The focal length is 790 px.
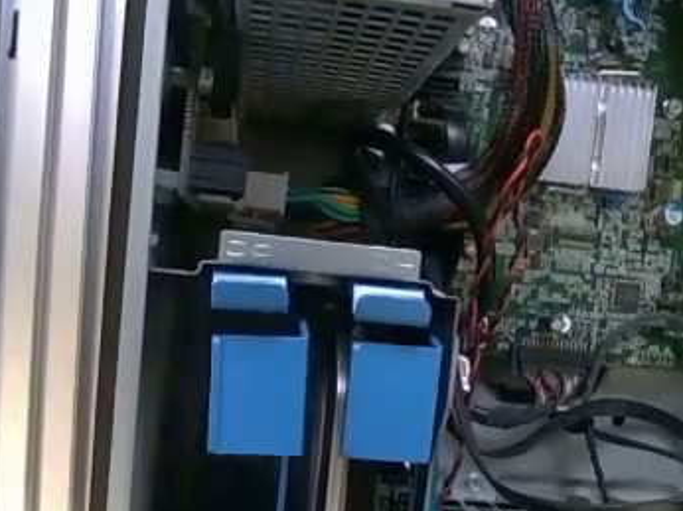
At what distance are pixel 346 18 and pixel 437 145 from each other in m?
0.108

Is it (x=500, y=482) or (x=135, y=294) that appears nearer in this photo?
(x=135, y=294)

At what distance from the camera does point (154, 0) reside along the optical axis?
15.3 cm

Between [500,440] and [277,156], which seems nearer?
[277,156]

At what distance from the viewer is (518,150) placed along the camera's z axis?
0.251 meters

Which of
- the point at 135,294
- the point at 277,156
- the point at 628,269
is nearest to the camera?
the point at 135,294

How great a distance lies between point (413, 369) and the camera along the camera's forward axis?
0.171 m

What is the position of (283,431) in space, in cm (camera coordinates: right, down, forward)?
(-1.3, 3.8, 16.8)

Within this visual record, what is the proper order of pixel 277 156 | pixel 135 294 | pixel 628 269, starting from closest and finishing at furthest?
pixel 135 294 < pixel 277 156 < pixel 628 269

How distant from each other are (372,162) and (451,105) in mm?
51

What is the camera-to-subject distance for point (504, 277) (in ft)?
1.032

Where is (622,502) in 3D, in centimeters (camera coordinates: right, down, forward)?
(12.1, 10.6, 32.6)

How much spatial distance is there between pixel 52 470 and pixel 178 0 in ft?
0.706

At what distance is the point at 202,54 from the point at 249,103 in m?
0.086

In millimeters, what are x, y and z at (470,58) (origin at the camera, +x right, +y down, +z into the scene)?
(50, -75, 311)

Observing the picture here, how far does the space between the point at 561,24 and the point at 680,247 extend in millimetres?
102

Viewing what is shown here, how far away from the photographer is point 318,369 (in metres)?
0.180

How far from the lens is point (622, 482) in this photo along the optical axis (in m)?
0.332

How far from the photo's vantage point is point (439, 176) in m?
0.249

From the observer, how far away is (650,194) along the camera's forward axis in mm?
323

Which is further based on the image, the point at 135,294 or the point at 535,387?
the point at 535,387

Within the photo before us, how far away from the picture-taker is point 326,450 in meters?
0.178

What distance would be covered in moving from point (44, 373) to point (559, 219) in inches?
8.48
